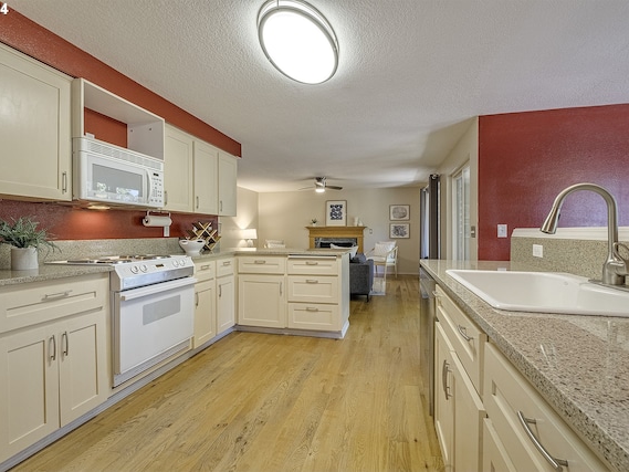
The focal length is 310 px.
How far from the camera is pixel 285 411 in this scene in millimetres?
1904

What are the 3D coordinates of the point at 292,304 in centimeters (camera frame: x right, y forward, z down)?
(-24, 329, 72)

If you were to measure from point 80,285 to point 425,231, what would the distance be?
265 inches

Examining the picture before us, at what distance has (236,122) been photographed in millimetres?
3135

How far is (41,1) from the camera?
5.01ft

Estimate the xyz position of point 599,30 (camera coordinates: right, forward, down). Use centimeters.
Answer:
(158, 174, -114)

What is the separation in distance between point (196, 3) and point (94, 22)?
626 millimetres

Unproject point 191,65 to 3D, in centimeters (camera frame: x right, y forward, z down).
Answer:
(-83, 209, -115)

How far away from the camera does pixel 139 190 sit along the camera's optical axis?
2328mm

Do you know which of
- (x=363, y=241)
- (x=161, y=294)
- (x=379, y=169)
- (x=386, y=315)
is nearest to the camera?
(x=161, y=294)

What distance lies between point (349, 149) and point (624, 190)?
276 cm

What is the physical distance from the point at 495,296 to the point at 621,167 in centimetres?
235

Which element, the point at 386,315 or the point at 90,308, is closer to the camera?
the point at 90,308

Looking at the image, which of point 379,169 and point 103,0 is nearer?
point 103,0

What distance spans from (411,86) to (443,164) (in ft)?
9.07

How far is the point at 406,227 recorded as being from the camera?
7807 mm

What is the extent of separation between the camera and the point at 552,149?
284cm

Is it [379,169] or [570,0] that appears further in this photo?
[379,169]

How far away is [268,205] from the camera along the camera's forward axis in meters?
8.70

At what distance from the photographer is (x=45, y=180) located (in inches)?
68.3

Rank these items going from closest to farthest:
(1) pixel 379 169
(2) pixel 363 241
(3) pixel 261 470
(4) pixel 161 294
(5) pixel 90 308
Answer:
1. (3) pixel 261 470
2. (5) pixel 90 308
3. (4) pixel 161 294
4. (1) pixel 379 169
5. (2) pixel 363 241

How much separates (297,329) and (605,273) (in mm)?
2665

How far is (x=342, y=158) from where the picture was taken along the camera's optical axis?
4.68m
